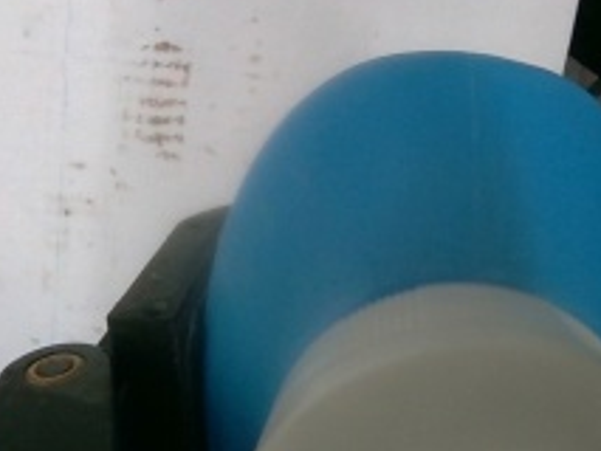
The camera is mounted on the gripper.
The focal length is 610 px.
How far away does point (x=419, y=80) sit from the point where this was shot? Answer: 8.4 cm
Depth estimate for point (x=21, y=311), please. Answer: 42.8 cm
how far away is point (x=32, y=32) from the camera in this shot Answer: 38.6 cm
